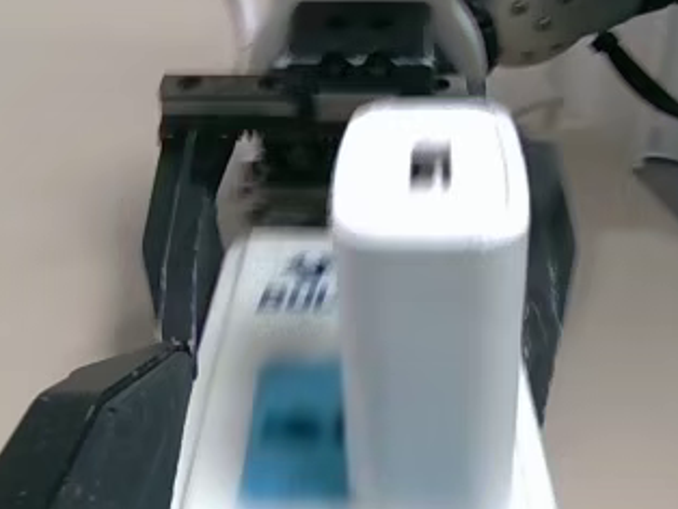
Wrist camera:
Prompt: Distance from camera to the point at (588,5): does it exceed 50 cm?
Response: No

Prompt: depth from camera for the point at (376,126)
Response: About 12.9 cm

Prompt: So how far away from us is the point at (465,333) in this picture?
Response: About 11.1 cm

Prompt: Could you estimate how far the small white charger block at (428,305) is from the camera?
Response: About 11.0 cm

